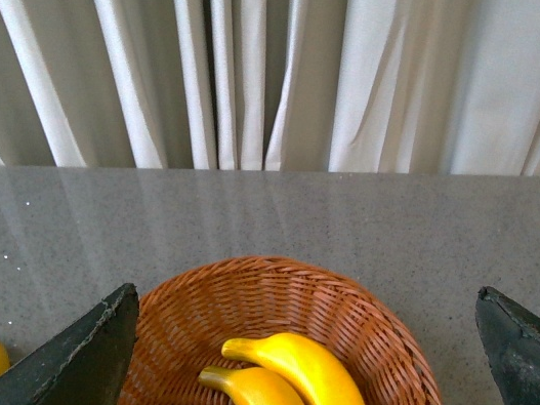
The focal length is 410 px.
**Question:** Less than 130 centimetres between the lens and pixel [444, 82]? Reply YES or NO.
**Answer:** YES

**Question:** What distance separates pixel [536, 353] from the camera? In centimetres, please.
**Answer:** That's 7.9 centimetres.

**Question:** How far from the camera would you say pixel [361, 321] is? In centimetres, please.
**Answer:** Its depth is about 32.4 centimetres.

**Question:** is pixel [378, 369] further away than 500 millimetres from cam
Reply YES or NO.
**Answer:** NO

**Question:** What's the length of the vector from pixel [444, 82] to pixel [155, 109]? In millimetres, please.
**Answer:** They're about 418 millimetres apart.

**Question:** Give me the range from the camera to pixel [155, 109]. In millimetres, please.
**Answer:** 617 millimetres, roughly.

